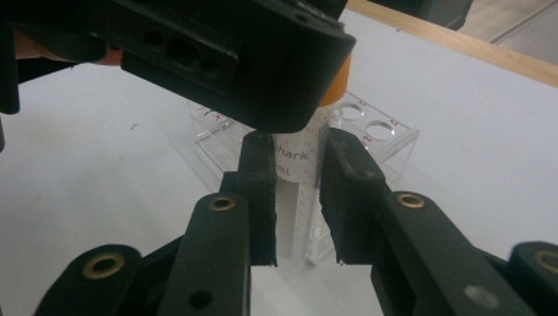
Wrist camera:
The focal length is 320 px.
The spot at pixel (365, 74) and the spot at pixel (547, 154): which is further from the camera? The spot at pixel (365, 74)
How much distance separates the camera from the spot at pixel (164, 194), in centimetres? About 24 centimeters
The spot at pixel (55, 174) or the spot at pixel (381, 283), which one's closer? The spot at pixel (381, 283)
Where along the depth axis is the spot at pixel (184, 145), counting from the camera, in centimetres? About 28 centimeters
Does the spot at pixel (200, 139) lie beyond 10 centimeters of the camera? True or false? True
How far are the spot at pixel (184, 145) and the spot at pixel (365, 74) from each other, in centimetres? About 22 centimeters
